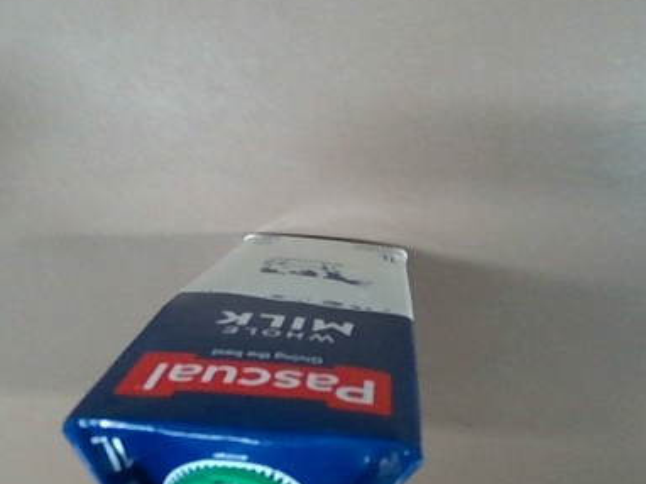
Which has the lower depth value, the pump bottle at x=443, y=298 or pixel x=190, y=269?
no pump bottle in this image
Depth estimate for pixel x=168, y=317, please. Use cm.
16.1cm
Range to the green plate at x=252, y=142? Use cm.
can't see any green plate
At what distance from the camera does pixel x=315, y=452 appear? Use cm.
11.2cm
